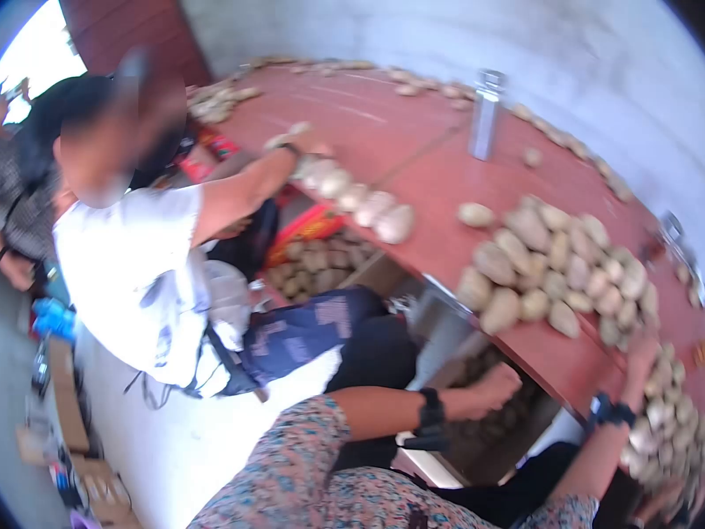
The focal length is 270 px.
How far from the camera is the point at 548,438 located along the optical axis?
376mm

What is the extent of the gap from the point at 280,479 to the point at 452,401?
244 mm

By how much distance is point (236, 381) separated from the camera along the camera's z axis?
1.716ft

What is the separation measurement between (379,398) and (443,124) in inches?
30.67

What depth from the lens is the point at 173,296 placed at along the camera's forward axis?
16.08 inches

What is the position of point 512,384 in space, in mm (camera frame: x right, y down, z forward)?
(251, 183, 340)

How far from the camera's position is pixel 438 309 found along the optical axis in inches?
33.62

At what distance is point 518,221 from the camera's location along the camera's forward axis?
42.3 cm

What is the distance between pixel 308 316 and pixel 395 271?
319mm

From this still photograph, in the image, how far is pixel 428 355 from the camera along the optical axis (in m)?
0.78

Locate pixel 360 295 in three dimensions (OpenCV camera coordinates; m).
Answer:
(0.014, 0.053, 0.471)

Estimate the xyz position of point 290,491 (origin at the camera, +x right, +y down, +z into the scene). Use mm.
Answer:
(-55, 192, 167)

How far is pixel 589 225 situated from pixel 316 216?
73.6 cm

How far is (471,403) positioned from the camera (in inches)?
12.45

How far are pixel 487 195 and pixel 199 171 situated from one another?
1.30 metres

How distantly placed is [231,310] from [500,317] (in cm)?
51.0

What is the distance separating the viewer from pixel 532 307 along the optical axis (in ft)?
1.28

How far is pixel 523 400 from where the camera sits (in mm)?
577
